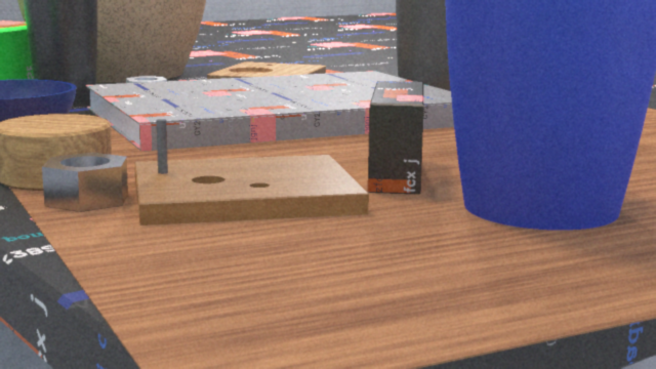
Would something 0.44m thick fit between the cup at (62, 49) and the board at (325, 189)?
No.
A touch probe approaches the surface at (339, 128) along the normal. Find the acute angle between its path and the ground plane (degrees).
0
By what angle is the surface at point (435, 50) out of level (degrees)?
86
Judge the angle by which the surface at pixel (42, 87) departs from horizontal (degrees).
77
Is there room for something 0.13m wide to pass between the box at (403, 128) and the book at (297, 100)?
No.
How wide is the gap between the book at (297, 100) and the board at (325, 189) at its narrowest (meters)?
0.06
